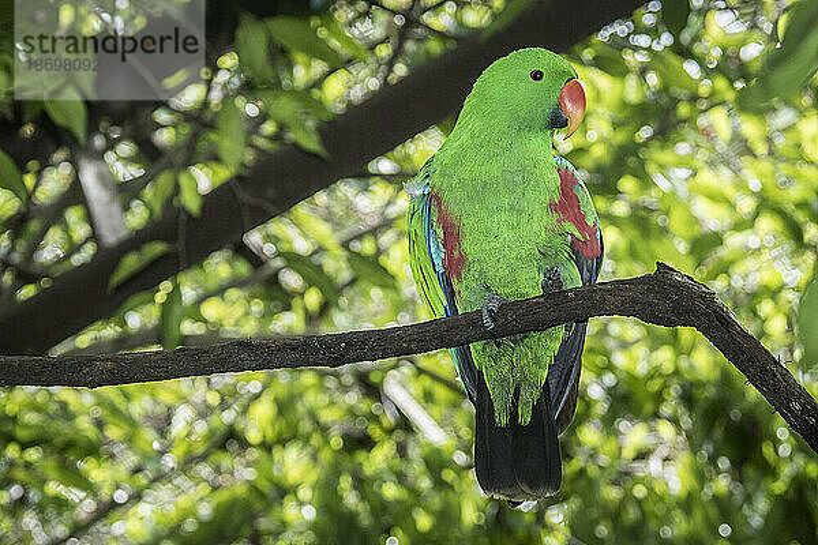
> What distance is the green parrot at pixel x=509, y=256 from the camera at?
102.4cm.
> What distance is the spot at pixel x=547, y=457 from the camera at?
100.9cm.
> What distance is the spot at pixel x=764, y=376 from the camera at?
89.0cm.
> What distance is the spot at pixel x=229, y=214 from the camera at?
129.1cm.
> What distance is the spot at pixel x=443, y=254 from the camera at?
104.9cm.
